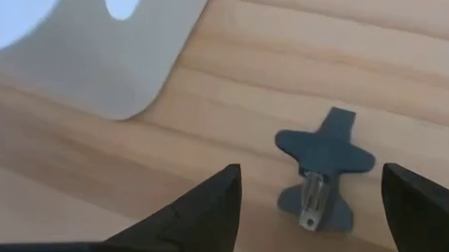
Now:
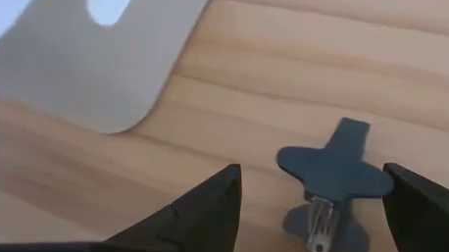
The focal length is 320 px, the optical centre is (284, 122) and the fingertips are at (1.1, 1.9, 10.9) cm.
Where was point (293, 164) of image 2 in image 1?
[289, 145]
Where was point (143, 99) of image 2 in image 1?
[148, 89]
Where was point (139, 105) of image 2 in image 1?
[144, 94]
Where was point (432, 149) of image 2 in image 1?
[413, 137]
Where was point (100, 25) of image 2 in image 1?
[115, 19]
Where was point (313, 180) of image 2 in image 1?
[307, 159]
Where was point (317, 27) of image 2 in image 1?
[310, 26]
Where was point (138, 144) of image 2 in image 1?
[144, 130]
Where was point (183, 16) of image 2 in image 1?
[187, 12]
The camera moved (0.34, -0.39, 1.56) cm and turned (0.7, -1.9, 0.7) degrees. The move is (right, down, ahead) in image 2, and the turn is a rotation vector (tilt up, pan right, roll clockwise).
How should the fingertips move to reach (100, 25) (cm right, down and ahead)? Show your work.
Same point in image 1: (115, 19)
Lens distortion: small
With the camera's turn undone = (115, 19) rotated by (-0.7, 1.9, -0.7) degrees = (128, 27)
Disparity in x = 128 - 100 = 28 px
Pixels from centre = 128 - 284 = -156 px
Depth = (focal length · move right - pixels from centre · move ahead) / disparity = (320 · 0.34 - (-156) · 1.56) / 28 = (108.8 - (-243.36)) / 28 = 352.16 / 28 = 12.6 cm
Right of the camera = (x - centre x) · depth / focal length = (100 - 284) · 12.6 / 320 = -7.2 cm
Down from the camera = (y - centre y) · depth / focal length = (25 - 122) · 12.6 / 320 = -3.8 cm
Offset = (right, down, depth) - fingertips = (-7.2, -3.8, 12.6) - (1.1, 1.9, 10.9) = (-8.3, -5.7, 1.7) cm
Between the fingers? no
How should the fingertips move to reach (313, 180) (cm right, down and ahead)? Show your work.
Same point in image 1: (307, 159)
Lens distortion: small, but the shift is too small to rely on once the turn is undone
Depth ≈ 9.6 cm
Right of the camera = (x - centre x) · depth / focal length = (313 - 284) · 9.6 / 320 = 0.9 cm
Down from the camera = (y - centre y) · depth / focal length = (180 - 122) · 9.6 / 320 = 1.7 cm
Offset = (right, down, depth) - fingertips = (0.9, 1.7, 9.6) - (1.1, 1.9, 10.9) = (-0.2, -0.2, -1.3) cm
Between the fingers? yes
